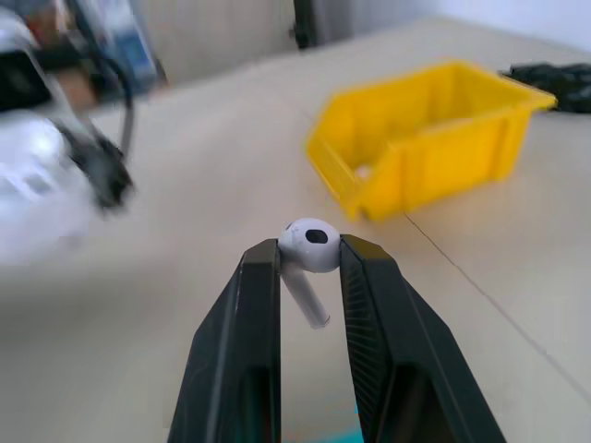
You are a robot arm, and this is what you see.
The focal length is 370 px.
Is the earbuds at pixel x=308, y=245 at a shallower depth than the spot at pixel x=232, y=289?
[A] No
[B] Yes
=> [A] No
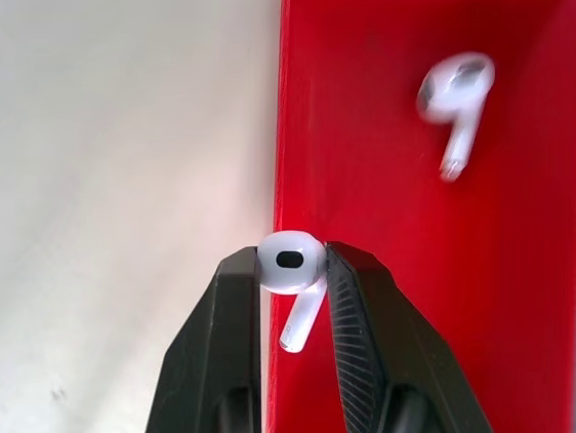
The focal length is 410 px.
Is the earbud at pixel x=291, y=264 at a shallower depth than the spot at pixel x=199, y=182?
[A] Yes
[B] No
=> [A] Yes
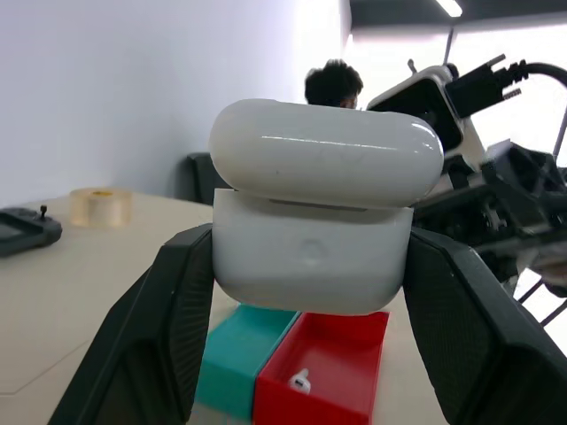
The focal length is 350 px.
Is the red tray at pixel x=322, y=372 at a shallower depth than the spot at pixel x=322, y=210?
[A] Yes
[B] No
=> [B] No
